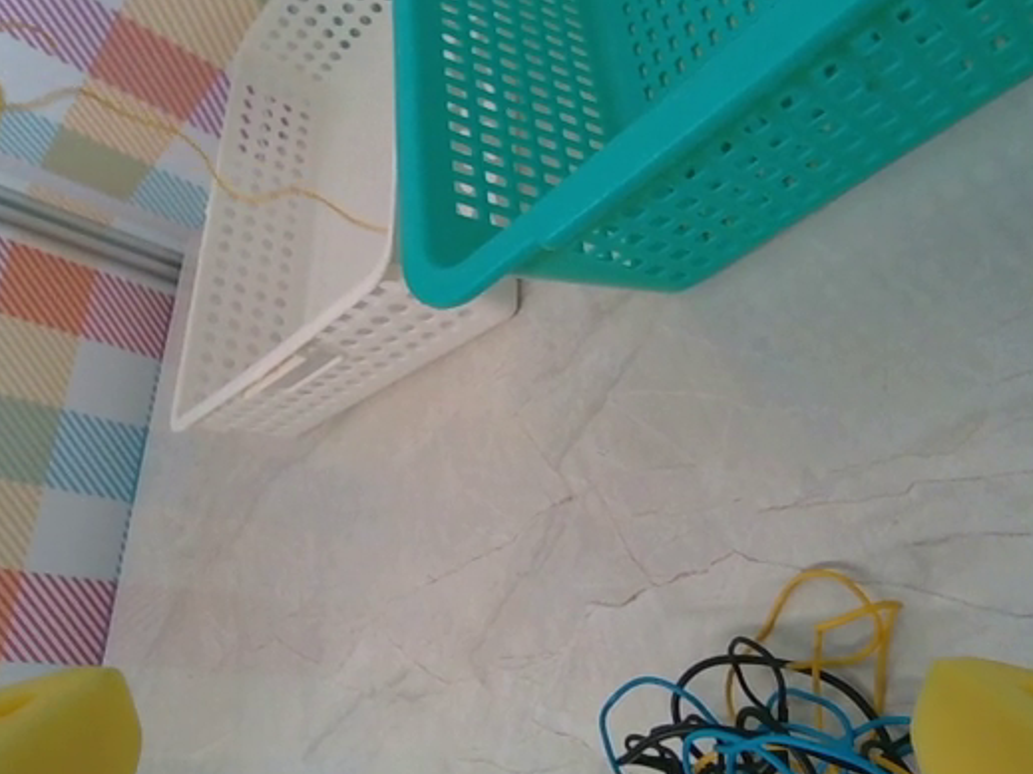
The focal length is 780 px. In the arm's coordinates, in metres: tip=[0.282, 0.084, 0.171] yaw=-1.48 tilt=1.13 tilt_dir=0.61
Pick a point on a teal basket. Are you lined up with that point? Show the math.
Teal basket: at (520, 128)
Going straight down, the gripper lands at: (998, 738)
Offset right in the image ≈ -0.099 m
Offset up in the image ≈ 0.231 m
Image right, in the arm's axes = (cos(yaw), sin(yaw)) = (cos(-1.48), sin(-1.48)) = (0.091, -0.996)
Image up, in the arm's axes = (-sin(yaw), cos(yaw)) = (0.996, 0.091)
Move = offset right × image right + offset up × image up = -0.099 × (0.091, -0.996) + 0.231 × (0.996, 0.091) = (0.221, 0.120) m
Target = tip + move = (0.282, 0.084) + (0.221, 0.120) = (0.503, 0.204) m
Distance to move = √(0.221² + 0.120²) = 0.251 m
Lined up (within 0.02 m)? 0.251 ≥ 0.02, so no
